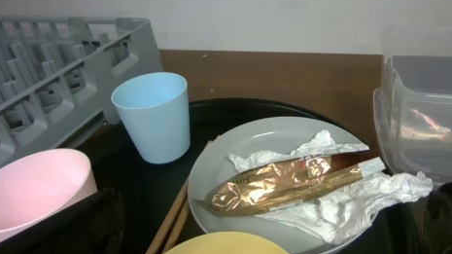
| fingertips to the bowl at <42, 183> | 24.1cm. |
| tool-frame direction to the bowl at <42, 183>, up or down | Down. |
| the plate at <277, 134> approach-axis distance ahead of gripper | 25.4cm. |
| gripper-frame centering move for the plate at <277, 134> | Right by 0.6cm, down by 13.7cm. |
